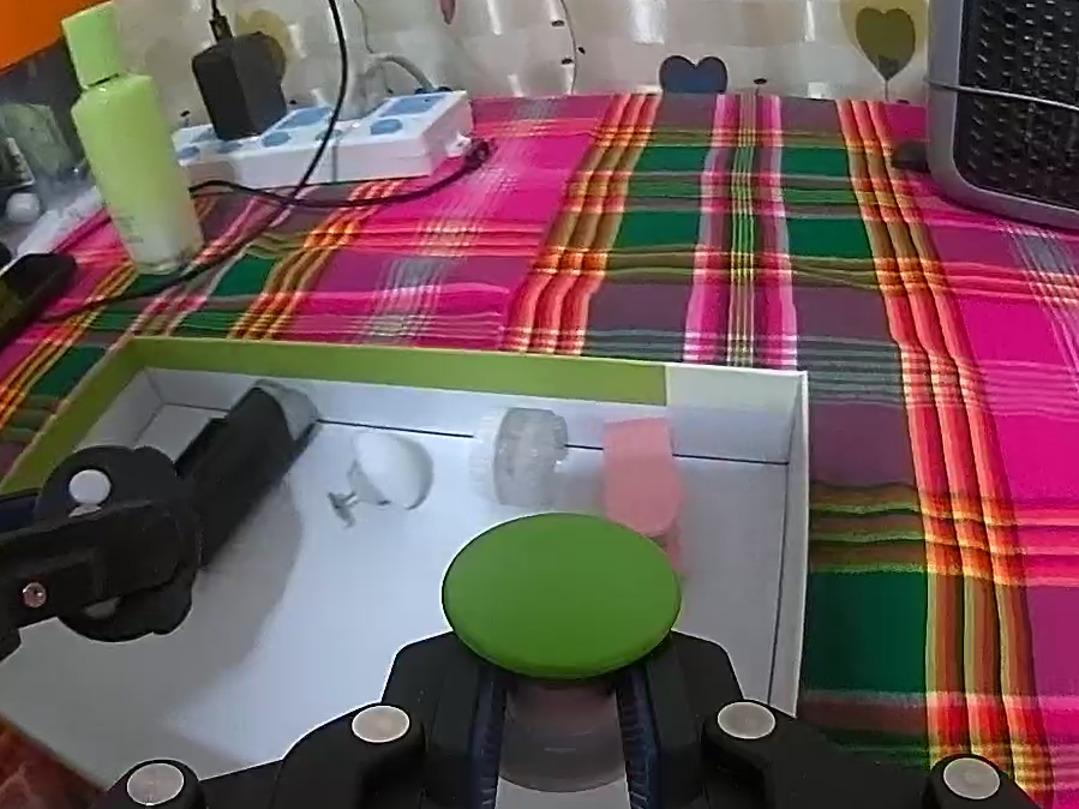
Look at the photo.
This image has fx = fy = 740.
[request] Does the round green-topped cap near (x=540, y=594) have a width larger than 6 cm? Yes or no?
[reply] No
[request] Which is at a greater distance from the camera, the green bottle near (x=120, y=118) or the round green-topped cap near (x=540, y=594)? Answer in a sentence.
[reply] Checking the green bottle near (x=120, y=118) against the round green-topped cap near (x=540, y=594), the farther from the camera turns out to be the green bottle.
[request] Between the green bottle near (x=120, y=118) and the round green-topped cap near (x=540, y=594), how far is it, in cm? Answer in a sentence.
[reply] distance from the round green-topped cap near (x=540, y=594) to the green bottle near (x=120, y=118) is roughly 35.1 cm
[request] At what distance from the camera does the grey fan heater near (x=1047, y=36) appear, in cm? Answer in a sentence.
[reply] The estimated depth of the grey fan heater near (x=1047, y=36) from the camera is 23.2 cm.
